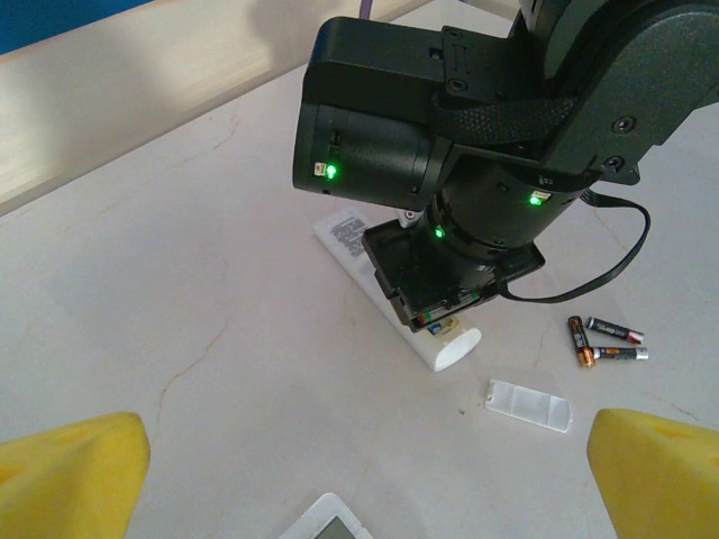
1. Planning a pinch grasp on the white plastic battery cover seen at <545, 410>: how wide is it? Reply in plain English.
About 1.0 inches.
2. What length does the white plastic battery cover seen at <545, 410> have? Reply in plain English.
Somewhere around 2.4 inches.
